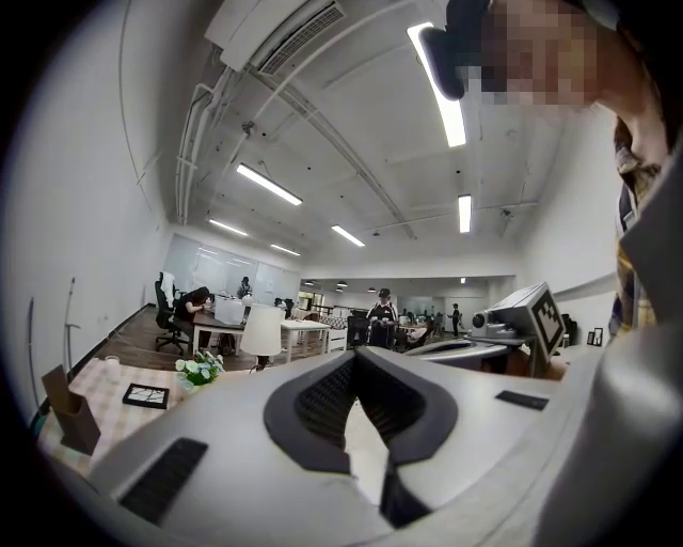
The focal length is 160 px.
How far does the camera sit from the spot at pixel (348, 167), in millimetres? 2645 millimetres
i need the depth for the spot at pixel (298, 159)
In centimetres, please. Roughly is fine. 256 centimetres
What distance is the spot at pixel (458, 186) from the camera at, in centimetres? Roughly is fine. 245 centimetres
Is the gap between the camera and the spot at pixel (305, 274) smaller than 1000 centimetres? Yes
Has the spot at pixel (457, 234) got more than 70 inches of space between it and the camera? Yes
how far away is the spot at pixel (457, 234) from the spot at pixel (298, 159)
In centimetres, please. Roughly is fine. 437 centimetres
